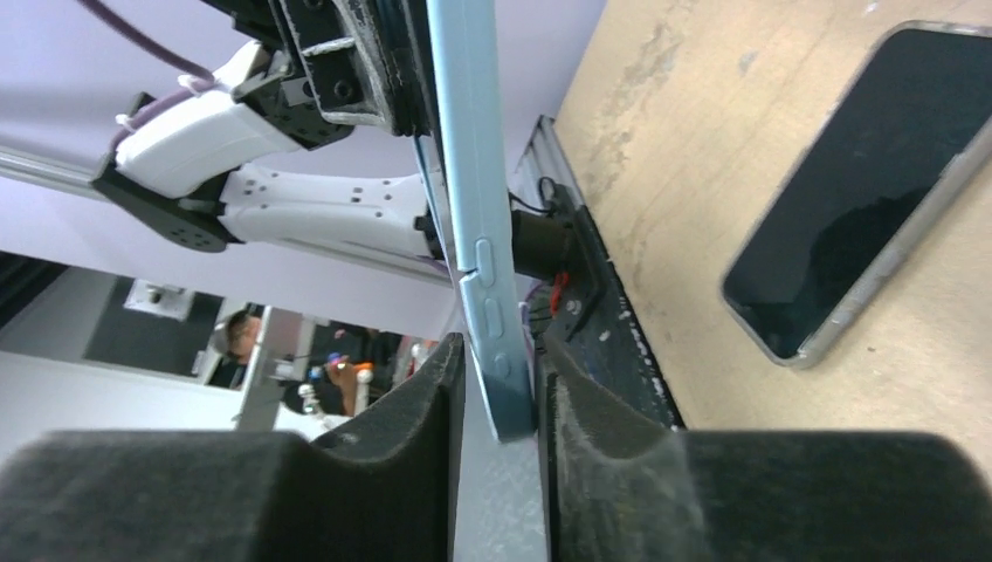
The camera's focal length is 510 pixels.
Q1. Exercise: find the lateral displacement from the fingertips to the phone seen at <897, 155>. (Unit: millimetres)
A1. 163 mm right

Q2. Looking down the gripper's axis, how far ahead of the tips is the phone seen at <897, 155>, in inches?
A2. 3.6 in

